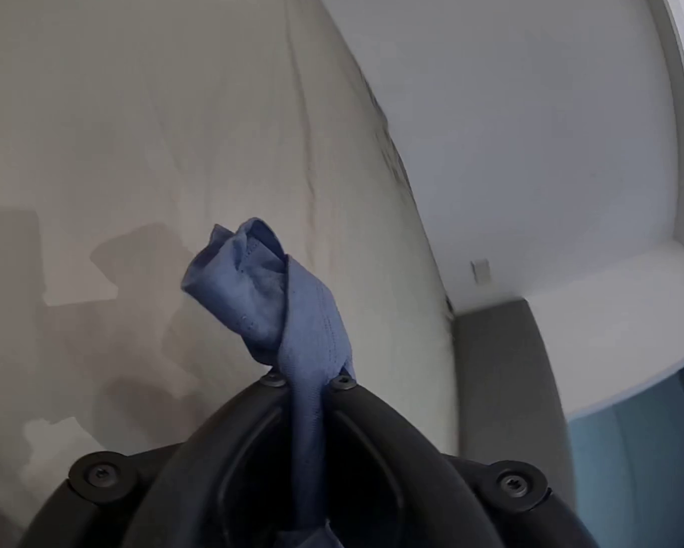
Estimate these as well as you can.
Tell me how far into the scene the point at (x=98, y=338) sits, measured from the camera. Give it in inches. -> 4.5 inches.
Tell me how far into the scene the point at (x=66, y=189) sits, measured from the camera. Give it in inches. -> 4.0 inches.
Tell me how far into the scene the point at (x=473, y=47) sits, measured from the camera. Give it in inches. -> 37.1 inches.
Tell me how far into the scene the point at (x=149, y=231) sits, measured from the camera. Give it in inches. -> 6.1 inches.
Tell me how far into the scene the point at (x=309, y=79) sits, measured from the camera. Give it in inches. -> 18.7 inches.
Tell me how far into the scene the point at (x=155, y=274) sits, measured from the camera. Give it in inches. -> 6.1 inches.
